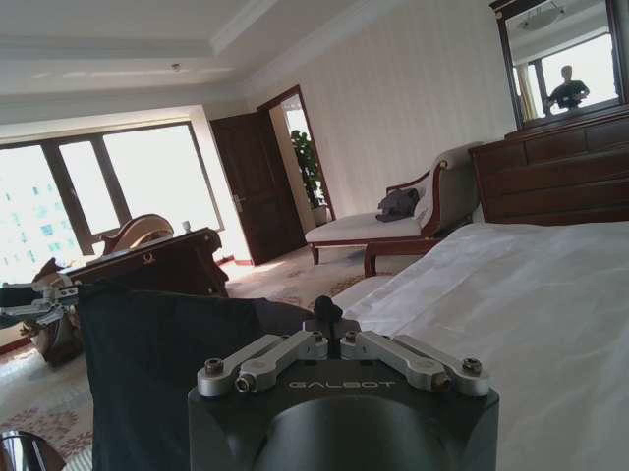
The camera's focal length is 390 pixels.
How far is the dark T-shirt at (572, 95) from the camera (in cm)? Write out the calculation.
Actual size ≈ 17.7 cm
Edge pixels: (560, 85), (580, 101)
Apparent size = √((580 - 560)² + (101 - 85)²) = 26 px
Distance from the camera = focal length × actual size / apparent size = 390 × 17.7 / 26 = 265.5 cm
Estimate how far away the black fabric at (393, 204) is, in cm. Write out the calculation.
Actual size ≈ 36.5 cm
Edge pixels: (378, 206), (417, 203)
Apparent size = √((417 - 378)² + (206 - 203)²) = 39 px
Distance from the camera = focal length × actual size / apparent size = 390 × 36.5 / 39 = 365.0 cm
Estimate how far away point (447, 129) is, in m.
3.466
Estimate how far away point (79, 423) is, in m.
2.166
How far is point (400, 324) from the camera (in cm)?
89.5
